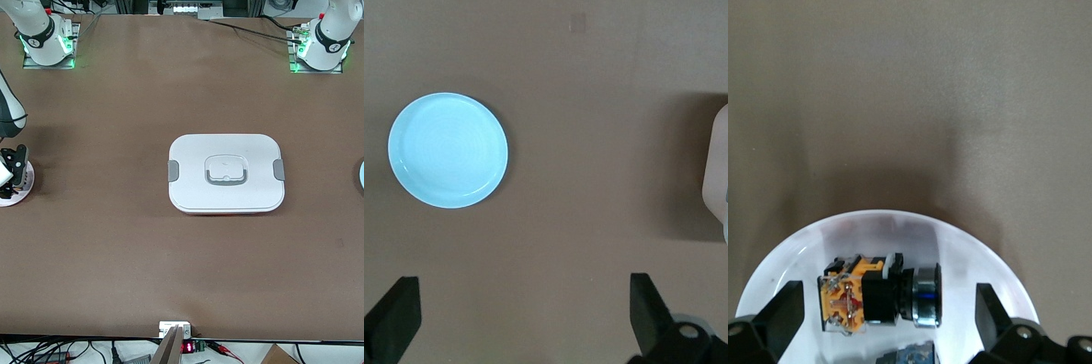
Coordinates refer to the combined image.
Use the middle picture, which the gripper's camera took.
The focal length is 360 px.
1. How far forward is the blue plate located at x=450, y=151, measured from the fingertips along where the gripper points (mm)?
408 mm
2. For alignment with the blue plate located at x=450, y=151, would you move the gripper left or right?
left
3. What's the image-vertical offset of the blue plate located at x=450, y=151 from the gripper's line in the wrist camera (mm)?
up 20 mm
